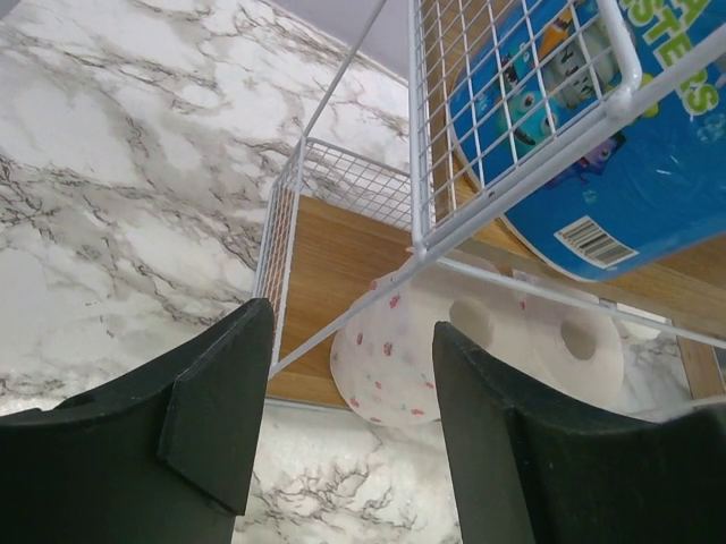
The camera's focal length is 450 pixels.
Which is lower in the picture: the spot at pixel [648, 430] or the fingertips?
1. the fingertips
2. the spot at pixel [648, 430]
2
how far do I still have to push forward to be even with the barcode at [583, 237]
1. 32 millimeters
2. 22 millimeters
2
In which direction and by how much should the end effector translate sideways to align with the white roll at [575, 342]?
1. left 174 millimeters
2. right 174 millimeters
2
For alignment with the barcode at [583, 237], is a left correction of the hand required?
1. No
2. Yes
1
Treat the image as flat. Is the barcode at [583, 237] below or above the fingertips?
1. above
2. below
1
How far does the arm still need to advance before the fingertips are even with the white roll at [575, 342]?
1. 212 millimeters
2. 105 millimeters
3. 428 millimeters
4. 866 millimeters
2
